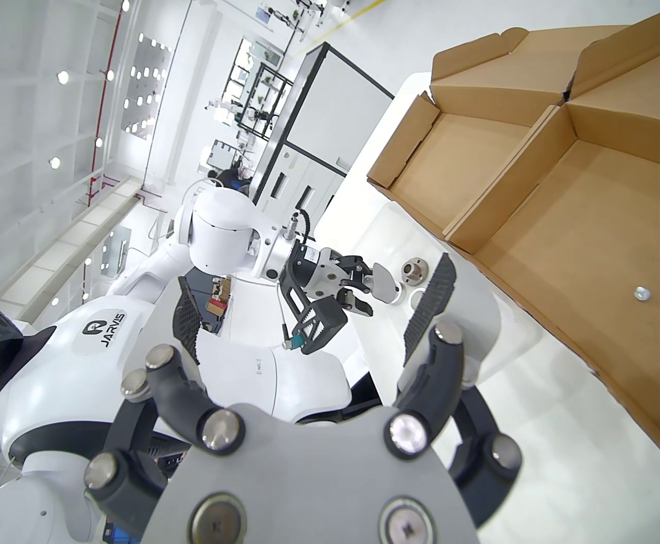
[request] How far into the scene is the point at (572, 205), counting from the camera in m? Reply in plain English.
[reply] 0.28 metres.
[request] Let me know whether the point at (94, 324) is farther from the camera than 0.2 metres. True or false?
[reply] true
[request] What's the depth to the point at (175, 100) in m? Reply in plain English.
[reply] It's about 5.24 metres away.
[request] I need to know if the point at (172, 22) is closer than 2 metres to the camera. True or false?
[reply] false
[request] How far into the scene is the point at (331, 20), counting from the camera in m? Reply in plain English.
[reply] 4.22 metres from the camera.
